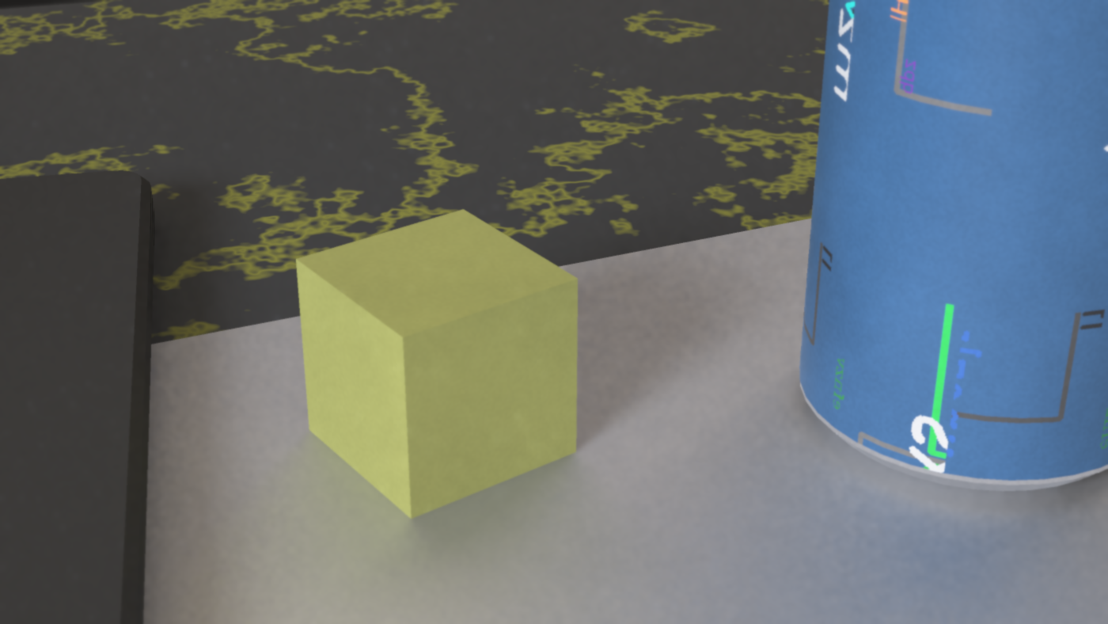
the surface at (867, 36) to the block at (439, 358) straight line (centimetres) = 8.8
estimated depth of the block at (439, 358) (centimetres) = 28.0
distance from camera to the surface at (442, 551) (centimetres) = 28.2
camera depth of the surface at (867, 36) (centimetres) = 27.3
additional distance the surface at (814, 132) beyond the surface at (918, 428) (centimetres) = 15.5
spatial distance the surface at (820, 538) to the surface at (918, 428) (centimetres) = 2.7
